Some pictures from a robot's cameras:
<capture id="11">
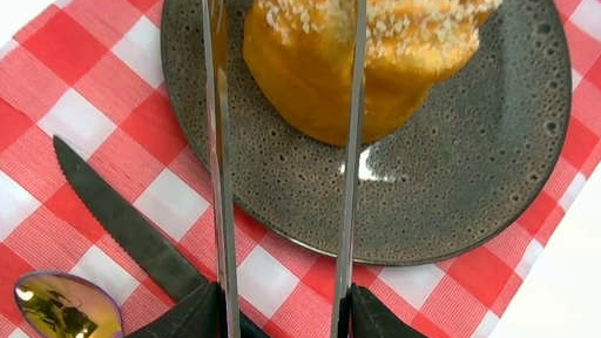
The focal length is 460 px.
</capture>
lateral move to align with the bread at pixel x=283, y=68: Left: 0.002 m.
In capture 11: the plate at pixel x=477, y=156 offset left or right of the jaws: Right: 0.111 m.
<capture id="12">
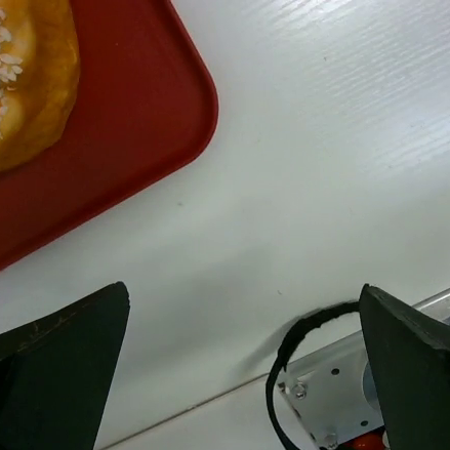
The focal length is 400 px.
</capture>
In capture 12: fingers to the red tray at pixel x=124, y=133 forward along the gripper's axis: 0.109 m.
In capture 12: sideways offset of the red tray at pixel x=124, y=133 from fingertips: Left: 0.068 m.
